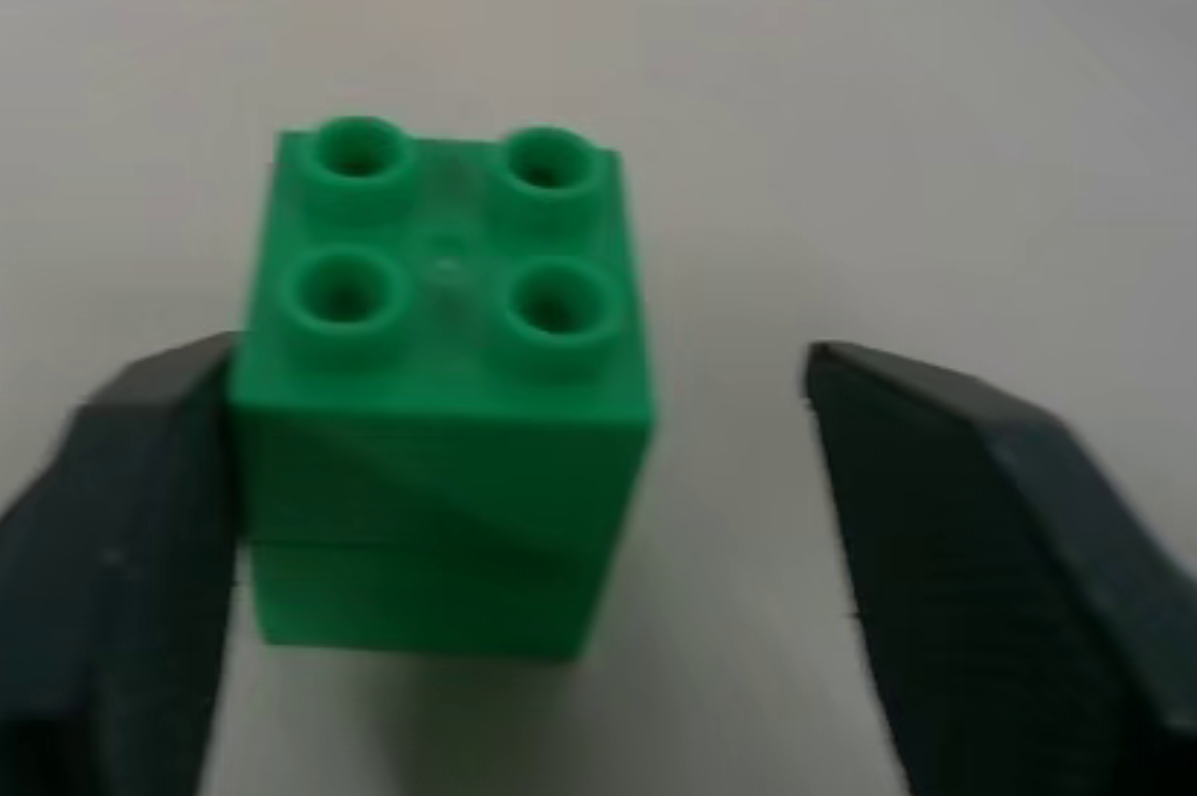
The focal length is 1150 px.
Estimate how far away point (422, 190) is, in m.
0.098
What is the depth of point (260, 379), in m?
0.084
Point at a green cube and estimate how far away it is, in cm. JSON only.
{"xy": [445, 384], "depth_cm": 8.2}
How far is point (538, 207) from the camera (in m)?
0.093
